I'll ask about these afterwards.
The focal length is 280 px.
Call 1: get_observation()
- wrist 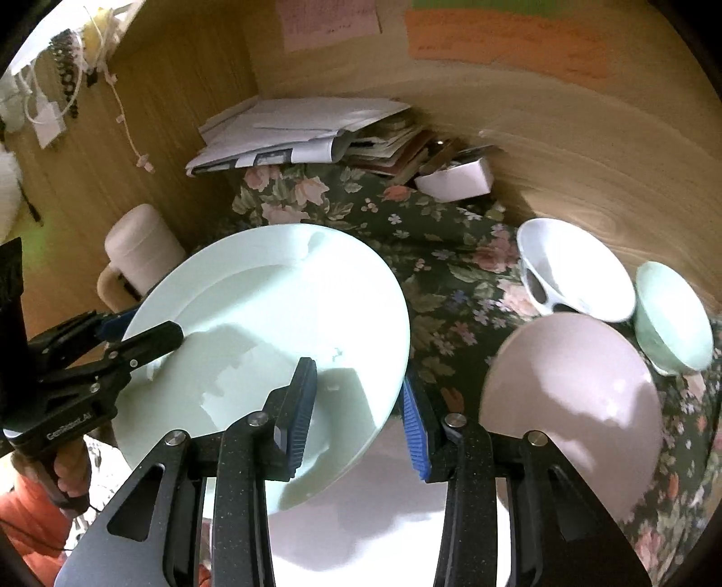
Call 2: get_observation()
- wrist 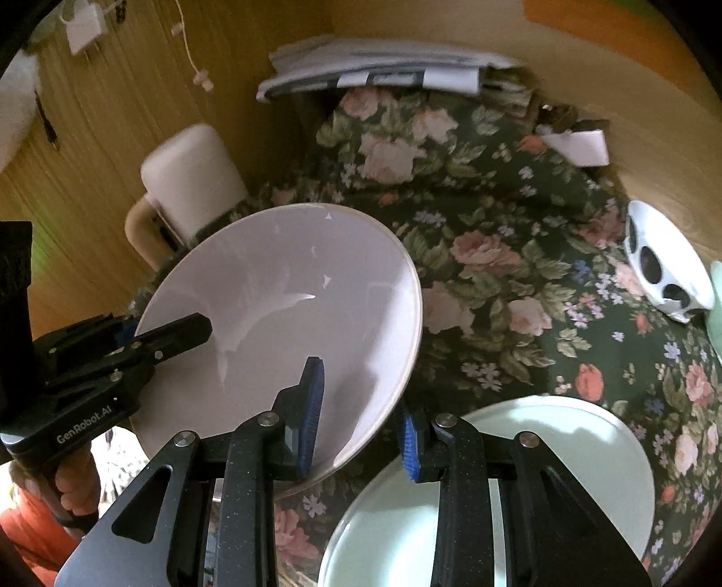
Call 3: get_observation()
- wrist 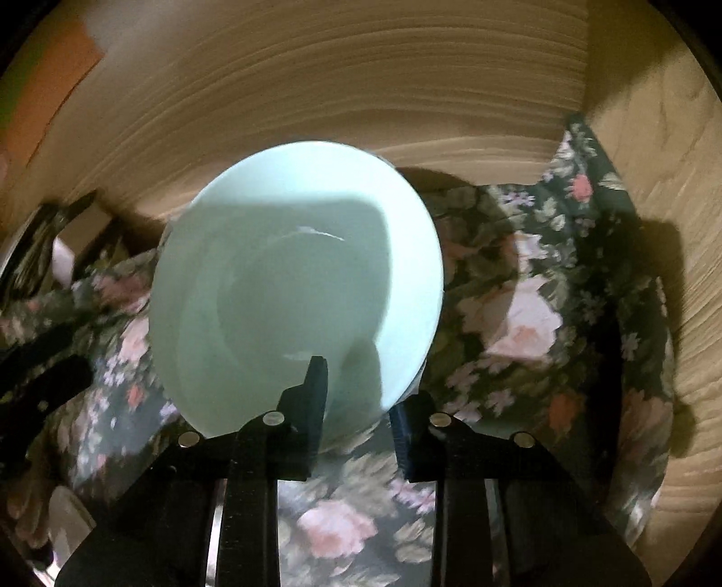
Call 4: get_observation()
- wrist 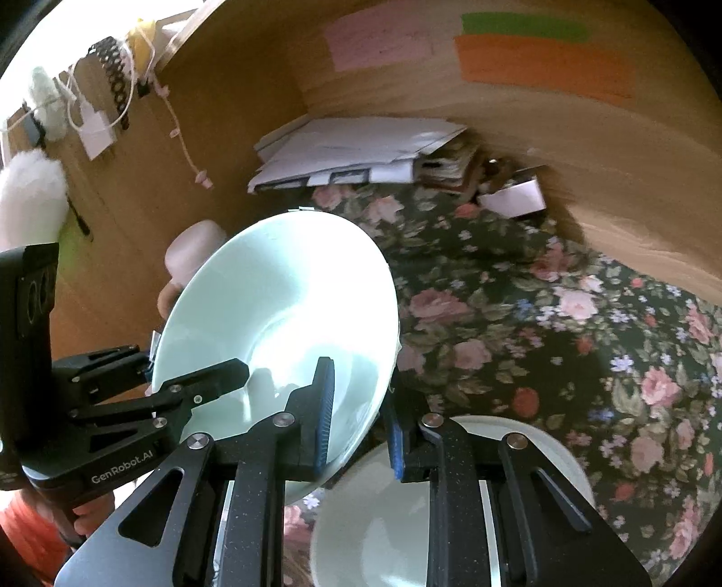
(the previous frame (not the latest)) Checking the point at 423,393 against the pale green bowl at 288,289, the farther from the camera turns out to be the pale green bowl at 288,289.
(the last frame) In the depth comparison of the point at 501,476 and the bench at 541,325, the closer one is the point at 501,476.
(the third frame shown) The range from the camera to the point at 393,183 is 0.106 metres.
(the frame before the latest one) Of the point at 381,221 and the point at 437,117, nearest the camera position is the point at 381,221.
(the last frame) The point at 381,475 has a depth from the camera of 0.168 metres.
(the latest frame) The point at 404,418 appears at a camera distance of 0.079 metres.
